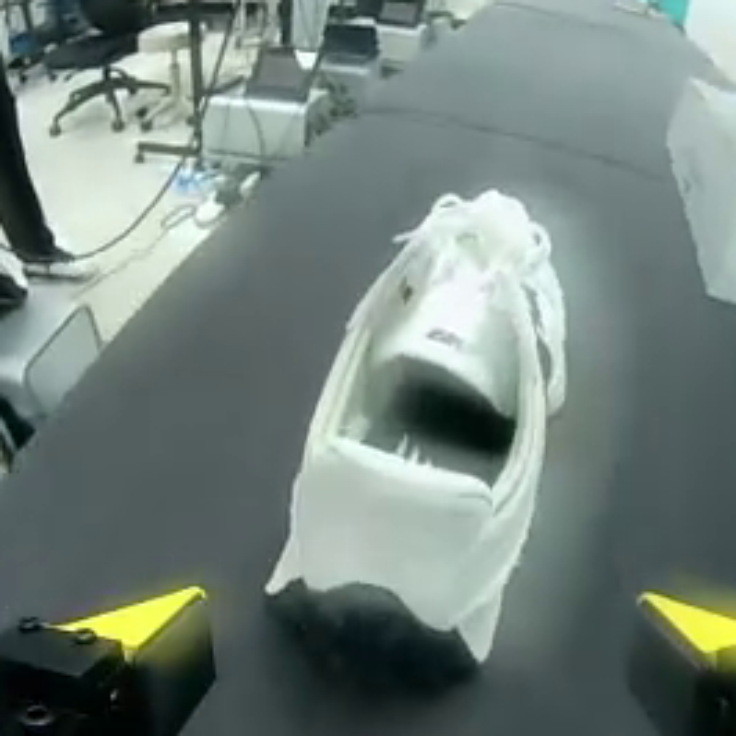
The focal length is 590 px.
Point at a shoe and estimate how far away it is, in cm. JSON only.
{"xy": [444, 385], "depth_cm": 23.2}
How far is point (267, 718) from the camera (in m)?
0.191
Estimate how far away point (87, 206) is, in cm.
185.1
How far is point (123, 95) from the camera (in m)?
2.675
